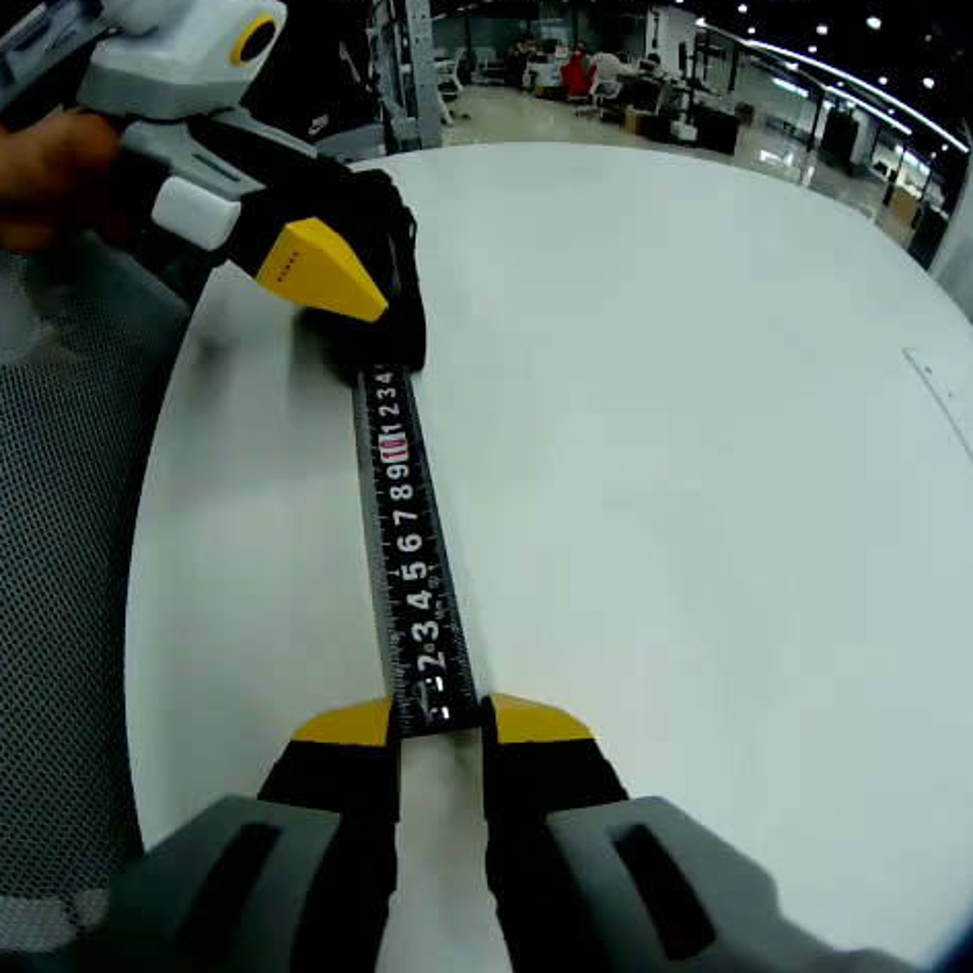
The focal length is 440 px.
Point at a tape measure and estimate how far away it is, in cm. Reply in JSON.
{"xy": [435, 696], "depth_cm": 11.0}
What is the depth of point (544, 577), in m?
0.15
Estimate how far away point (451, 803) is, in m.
0.11
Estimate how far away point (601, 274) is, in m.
0.24
